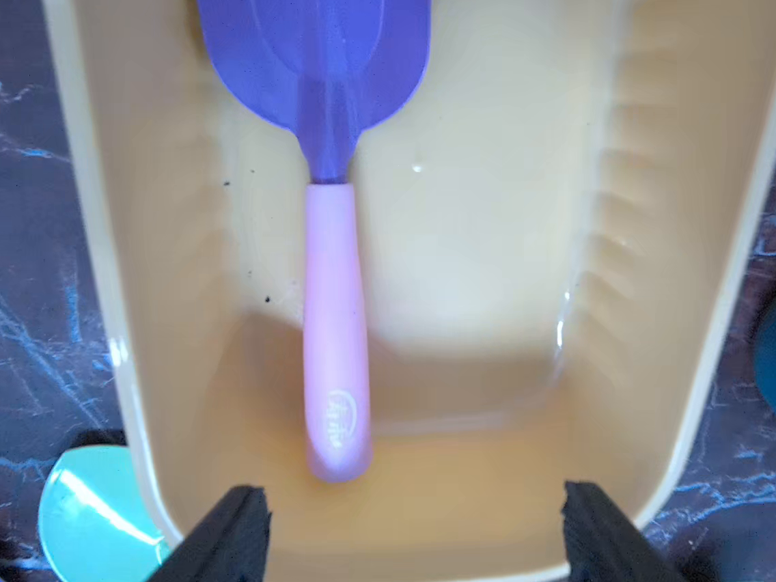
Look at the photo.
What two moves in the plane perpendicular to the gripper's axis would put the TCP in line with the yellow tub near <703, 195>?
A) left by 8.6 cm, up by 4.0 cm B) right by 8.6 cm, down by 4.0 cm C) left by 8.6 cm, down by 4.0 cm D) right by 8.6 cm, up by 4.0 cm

D)

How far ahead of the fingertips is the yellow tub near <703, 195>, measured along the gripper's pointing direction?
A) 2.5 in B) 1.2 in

A)

